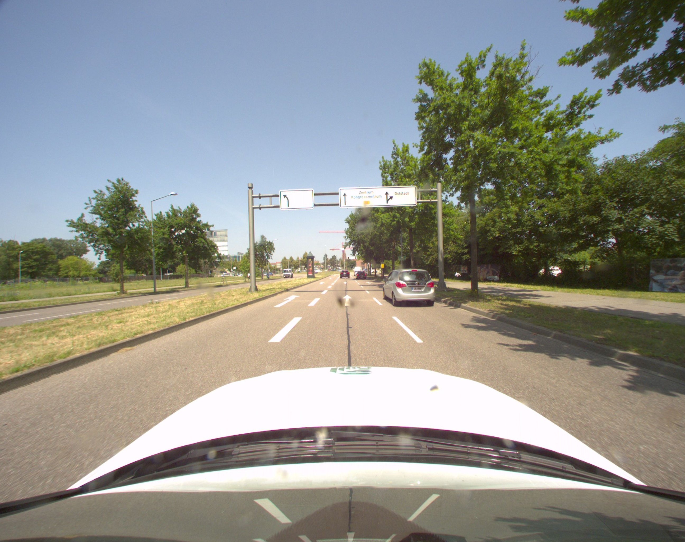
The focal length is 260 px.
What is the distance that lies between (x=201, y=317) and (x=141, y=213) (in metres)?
21.7

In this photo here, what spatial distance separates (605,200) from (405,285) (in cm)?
1305

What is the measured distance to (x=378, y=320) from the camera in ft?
25.2

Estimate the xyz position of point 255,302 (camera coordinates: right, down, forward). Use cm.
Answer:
(-455, 162, 1271)

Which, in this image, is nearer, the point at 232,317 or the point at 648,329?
the point at 648,329

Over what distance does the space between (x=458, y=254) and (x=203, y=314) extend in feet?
83.4

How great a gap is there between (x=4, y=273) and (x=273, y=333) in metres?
108

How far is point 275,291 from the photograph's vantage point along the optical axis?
664 inches

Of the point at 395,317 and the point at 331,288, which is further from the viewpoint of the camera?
the point at 331,288

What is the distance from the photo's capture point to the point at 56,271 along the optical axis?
244 feet

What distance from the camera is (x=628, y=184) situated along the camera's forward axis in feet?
43.9

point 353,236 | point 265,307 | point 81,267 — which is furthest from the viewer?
point 81,267

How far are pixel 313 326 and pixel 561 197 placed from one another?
20.5 m

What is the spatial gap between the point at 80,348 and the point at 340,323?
212 inches

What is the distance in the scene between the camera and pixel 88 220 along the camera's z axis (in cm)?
2085

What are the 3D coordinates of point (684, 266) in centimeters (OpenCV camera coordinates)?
(1650, -15, 1253)

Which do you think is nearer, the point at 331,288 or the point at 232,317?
the point at 232,317

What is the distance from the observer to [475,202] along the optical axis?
11881mm

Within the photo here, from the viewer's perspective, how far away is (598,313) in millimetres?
7247

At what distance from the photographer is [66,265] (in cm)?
7618

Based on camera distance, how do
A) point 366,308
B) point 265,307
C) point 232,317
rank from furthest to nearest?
point 265,307 > point 366,308 > point 232,317

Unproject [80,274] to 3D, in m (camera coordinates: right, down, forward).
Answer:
(-79.90, 1.50, 76.69)

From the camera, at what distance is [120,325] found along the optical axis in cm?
672
